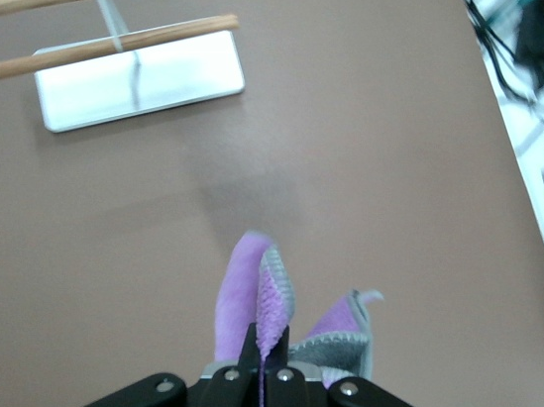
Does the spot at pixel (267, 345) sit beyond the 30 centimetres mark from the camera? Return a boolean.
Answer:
False
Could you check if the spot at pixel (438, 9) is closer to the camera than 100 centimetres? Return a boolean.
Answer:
True
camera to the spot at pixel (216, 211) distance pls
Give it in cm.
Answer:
Roughly 46.1 centimetres.
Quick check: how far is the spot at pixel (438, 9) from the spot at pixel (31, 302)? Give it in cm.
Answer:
I'd say 63.7 centimetres.
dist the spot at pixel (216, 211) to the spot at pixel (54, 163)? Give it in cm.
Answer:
They're about 19.8 centimetres apart.
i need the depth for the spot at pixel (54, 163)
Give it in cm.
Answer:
I'd say 46.6 centimetres.
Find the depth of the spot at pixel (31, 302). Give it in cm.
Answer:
The spot at pixel (31, 302) sits about 43.3 centimetres away.
